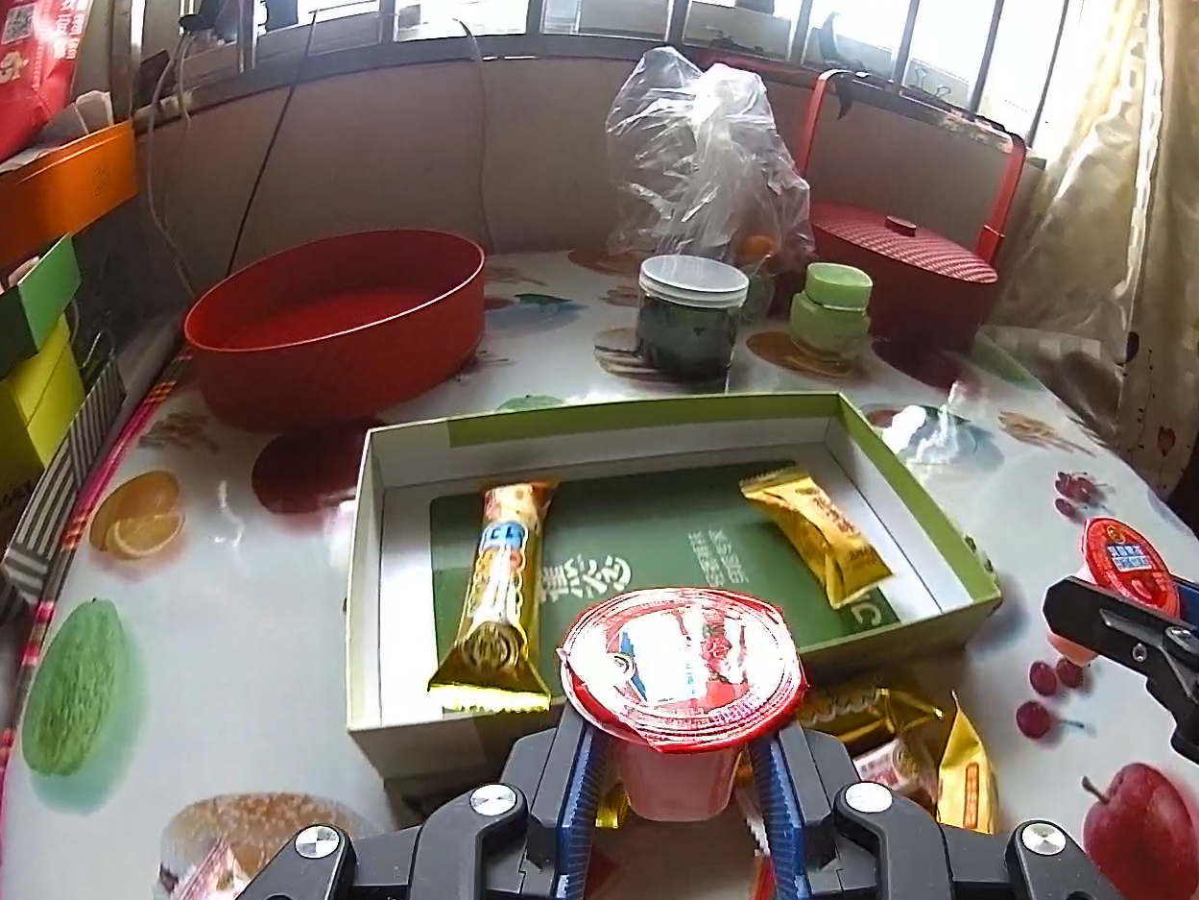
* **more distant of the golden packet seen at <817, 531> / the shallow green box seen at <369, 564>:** the golden packet
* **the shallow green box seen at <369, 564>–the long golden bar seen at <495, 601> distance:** 7 cm
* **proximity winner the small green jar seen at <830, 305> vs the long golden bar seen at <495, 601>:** the long golden bar
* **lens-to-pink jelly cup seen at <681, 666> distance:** 11 cm
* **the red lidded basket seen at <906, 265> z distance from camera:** 43 cm
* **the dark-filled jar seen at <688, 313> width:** 7 cm
